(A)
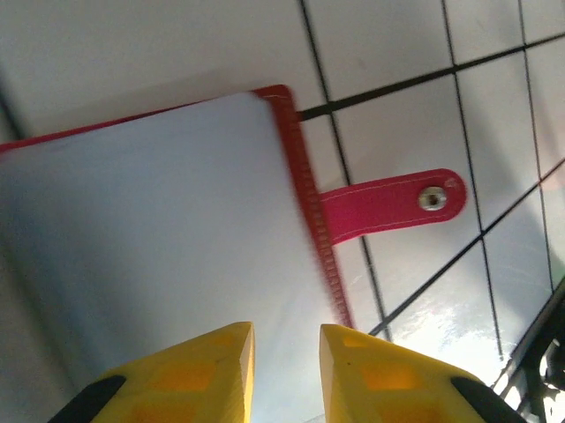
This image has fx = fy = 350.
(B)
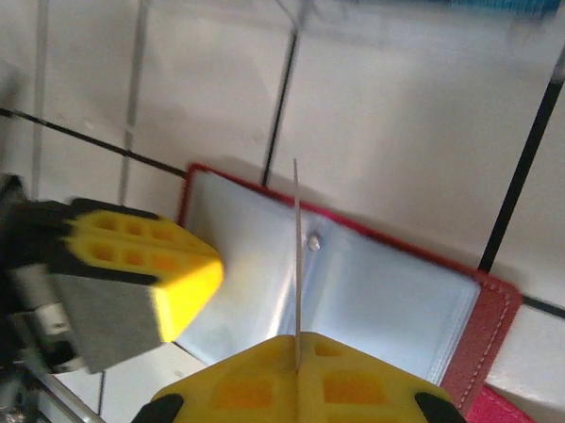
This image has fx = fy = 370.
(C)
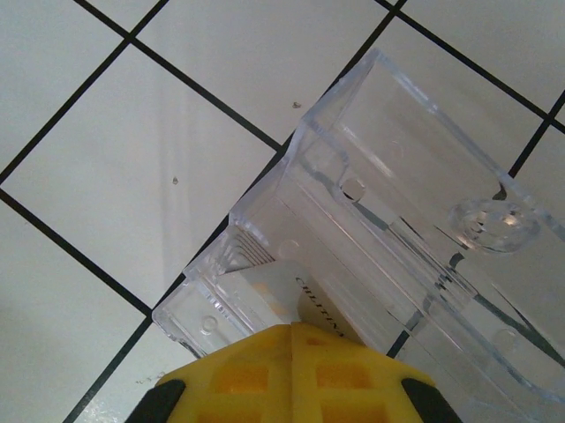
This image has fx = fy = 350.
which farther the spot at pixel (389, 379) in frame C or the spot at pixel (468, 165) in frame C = the spot at pixel (468, 165) in frame C
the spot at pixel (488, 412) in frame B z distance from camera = 13.5 centimetres
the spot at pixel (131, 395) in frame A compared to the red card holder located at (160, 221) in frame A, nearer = the spot at pixel (131, 395) in frame A
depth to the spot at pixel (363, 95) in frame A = 14.8 centimetres
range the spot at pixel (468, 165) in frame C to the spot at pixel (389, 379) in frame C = 14.6 centimetres
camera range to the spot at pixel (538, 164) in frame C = 17.7 centimetres
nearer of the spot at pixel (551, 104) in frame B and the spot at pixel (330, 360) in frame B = the spot at pixel (330, 360) in frame B
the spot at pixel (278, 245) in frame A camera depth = 11.5 centimetres
